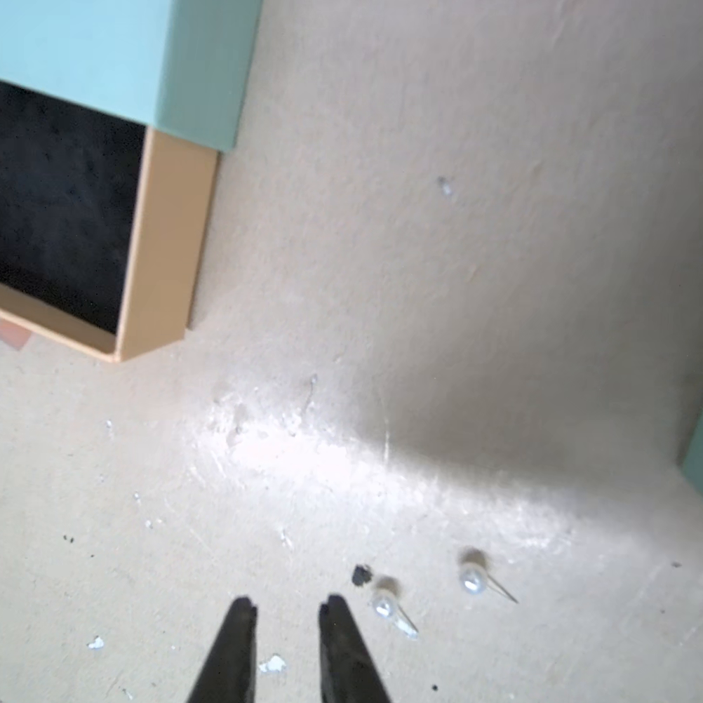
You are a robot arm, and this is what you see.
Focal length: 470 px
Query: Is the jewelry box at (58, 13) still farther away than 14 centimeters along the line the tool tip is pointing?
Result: no
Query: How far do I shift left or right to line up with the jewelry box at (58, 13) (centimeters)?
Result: left: 4.9
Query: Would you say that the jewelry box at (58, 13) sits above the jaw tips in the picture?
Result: yes
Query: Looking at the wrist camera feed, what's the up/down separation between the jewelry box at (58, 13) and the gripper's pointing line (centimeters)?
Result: up: 10.5
